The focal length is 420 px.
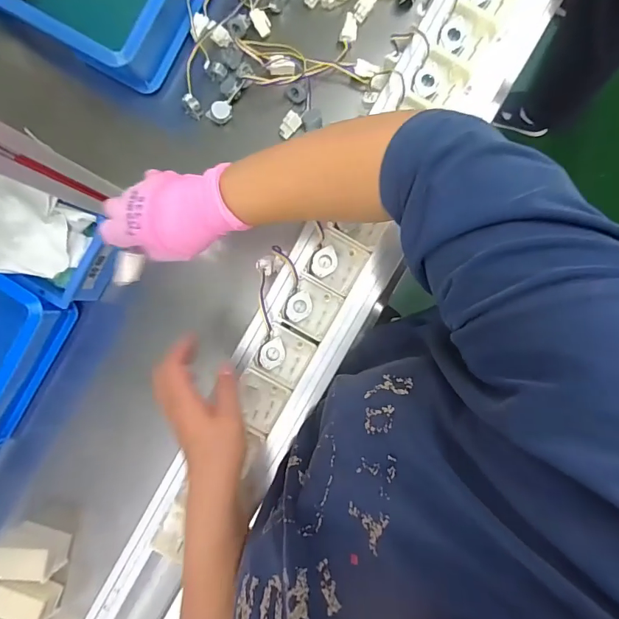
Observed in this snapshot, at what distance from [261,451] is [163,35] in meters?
0.519

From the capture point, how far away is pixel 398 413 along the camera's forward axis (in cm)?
25.3

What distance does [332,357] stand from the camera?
430 mm

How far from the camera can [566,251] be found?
0.189 meters

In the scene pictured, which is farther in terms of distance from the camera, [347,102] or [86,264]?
[347,102]

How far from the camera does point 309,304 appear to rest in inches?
16.62

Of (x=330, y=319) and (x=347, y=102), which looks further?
(x=347, y=102)

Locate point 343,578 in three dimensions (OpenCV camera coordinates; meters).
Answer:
(0.021, 0.163, 0.256)

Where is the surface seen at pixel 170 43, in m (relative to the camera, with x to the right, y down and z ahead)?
(-0.182, -0.350, 0.553)

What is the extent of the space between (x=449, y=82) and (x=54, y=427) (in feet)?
2.262

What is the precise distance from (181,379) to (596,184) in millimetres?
1472

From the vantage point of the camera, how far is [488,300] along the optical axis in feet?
0.673

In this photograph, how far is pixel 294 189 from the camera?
0.316m

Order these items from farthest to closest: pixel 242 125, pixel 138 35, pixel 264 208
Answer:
pixel 242 125
pixel 138 35
pixel 264 208

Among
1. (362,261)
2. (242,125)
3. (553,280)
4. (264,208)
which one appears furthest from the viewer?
(242,125)

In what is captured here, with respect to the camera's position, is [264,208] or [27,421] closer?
[264,208]

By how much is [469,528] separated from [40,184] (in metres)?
0.452

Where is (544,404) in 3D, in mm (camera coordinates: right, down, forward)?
(93, 38, 167)

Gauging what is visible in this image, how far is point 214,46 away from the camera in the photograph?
0.593m

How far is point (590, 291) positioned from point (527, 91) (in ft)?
4.391

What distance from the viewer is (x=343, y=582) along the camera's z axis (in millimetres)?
255

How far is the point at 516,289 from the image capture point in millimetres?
193

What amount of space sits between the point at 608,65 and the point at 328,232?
2.940 feet
